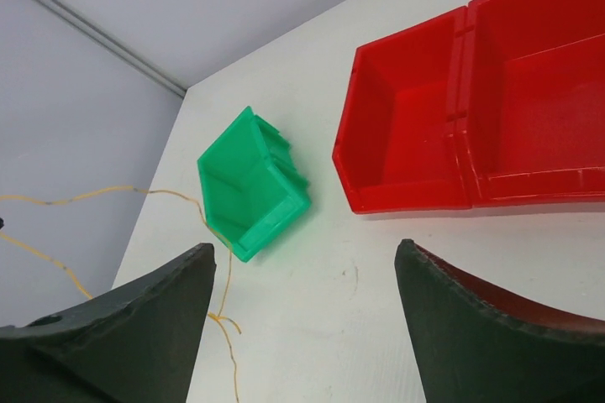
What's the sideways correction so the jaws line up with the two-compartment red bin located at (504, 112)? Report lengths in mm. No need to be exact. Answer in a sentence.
The horizontal offset in the image from the tool tip to the two-compartment red bin is 186 millimetres right.

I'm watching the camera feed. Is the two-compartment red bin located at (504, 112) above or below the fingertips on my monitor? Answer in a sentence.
In the photo, the two-compartment red bin located at (504, 112) is above the fingertips.

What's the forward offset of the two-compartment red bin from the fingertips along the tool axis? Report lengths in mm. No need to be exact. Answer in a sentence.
In the pointing direction, the distance still to close between the jaws and the two-compartment red bin is 202 millimetres.

